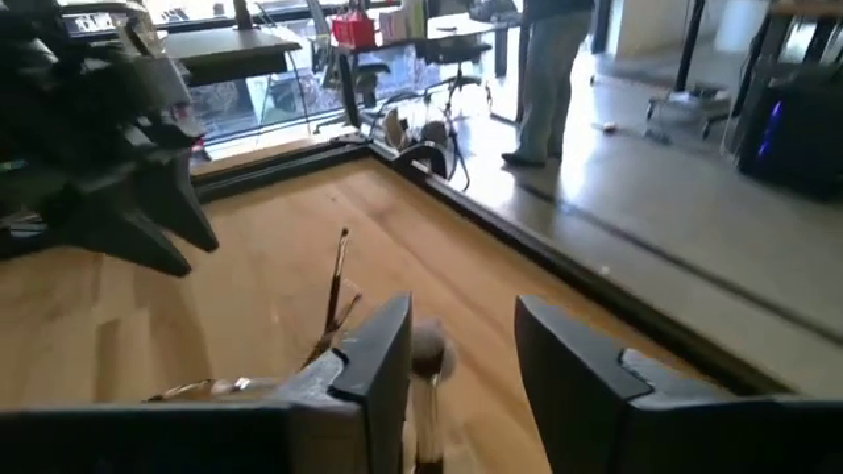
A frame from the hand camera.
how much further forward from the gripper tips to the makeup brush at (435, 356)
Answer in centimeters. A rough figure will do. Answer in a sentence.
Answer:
Only counting the approach direction, the makeup brush at (435, 356) is forward of the fingertip plane by 6 cm.
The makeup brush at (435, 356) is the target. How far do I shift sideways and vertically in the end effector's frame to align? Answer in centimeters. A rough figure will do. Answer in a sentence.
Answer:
To line the gripper up with the makeup brush at (435, 356) in its own frame, it should move 1 cm to the left and 6 cm down.
